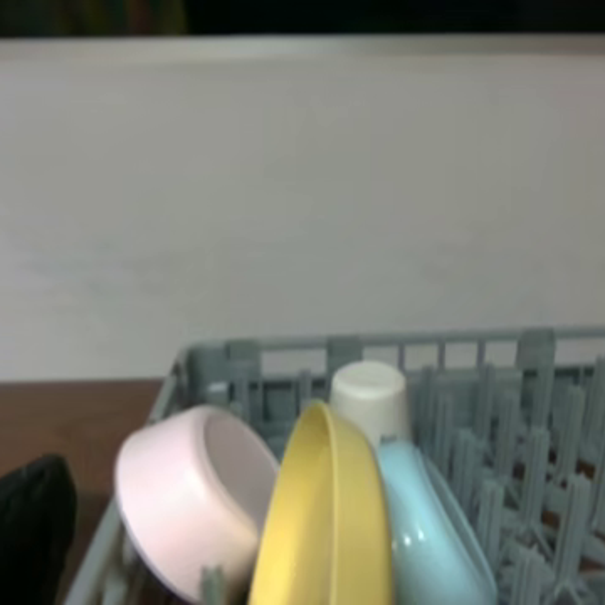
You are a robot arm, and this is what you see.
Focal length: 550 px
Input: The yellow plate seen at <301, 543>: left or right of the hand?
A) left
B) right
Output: A
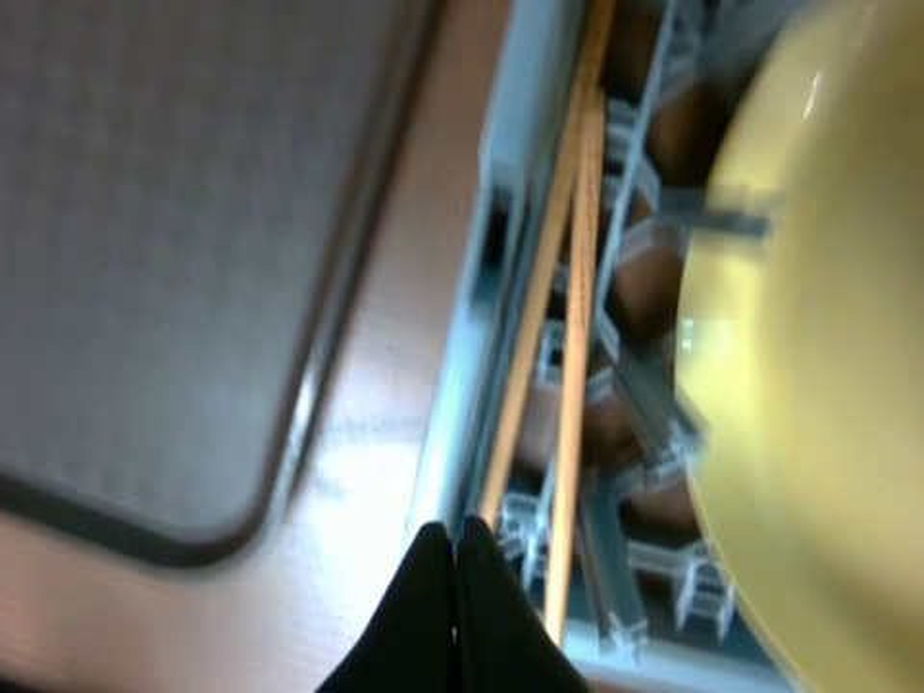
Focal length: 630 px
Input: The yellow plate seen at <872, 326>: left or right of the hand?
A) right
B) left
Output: A
